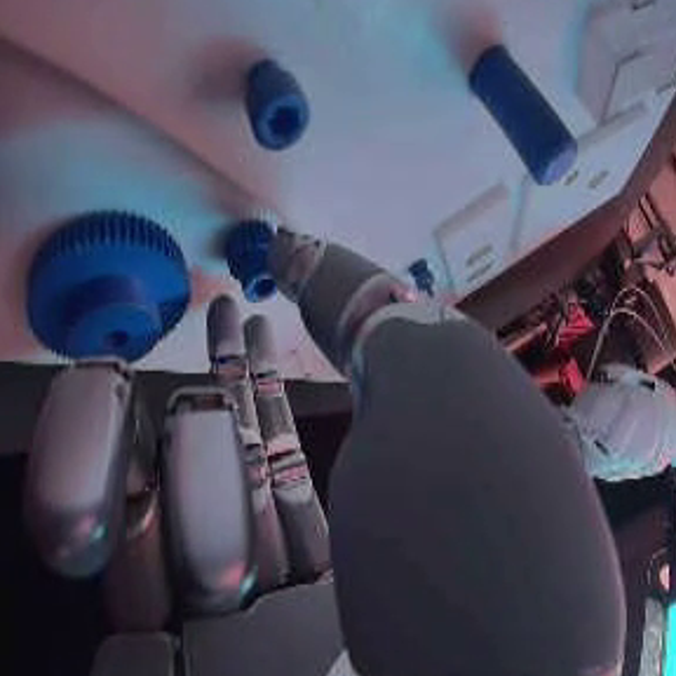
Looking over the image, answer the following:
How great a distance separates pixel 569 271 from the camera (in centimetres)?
47.4

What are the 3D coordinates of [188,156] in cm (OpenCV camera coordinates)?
(-4.4, -4.5, 8.5)

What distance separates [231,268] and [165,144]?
0.049m

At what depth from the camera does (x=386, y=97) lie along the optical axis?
8.8 centimetres

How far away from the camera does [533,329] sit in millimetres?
1463

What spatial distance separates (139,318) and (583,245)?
522mm

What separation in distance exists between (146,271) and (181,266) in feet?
0.046

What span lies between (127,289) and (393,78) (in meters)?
0.098

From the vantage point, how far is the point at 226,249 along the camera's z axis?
0.126m

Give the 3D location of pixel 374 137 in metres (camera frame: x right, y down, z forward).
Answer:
(0.012, -0.056, 0.102)

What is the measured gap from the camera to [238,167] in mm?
86

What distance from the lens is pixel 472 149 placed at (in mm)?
128

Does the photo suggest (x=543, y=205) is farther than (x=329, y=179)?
Yes

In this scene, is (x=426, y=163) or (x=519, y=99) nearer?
(x=519, y=99)

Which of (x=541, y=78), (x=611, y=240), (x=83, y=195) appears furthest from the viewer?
(x=611, y=240)

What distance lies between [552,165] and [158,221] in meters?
0.124

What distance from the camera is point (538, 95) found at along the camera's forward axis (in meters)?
0.075

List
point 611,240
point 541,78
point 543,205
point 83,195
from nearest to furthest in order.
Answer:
point 83,195 → point 541,78 → point 543,205 → point 611,240

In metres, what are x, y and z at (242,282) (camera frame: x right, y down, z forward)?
(-0.036, -0.017, 0.117)

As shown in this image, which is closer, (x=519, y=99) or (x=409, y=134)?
(x=519, y=99)

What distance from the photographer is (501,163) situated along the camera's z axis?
0.146m

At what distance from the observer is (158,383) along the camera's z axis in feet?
0.596

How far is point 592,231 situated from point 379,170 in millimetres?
400
